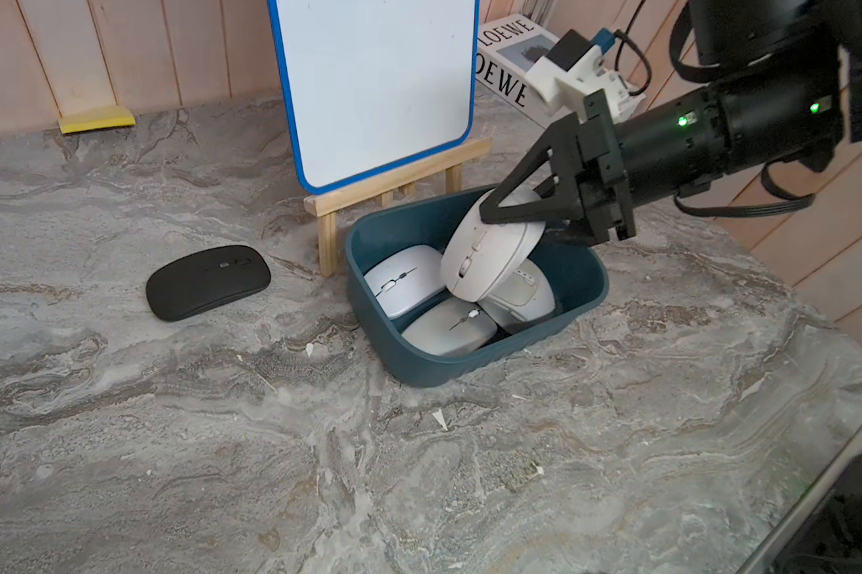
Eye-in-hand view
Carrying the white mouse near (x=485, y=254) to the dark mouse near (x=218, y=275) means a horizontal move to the left in the frame.
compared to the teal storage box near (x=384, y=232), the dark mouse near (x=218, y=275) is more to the left in this shot.
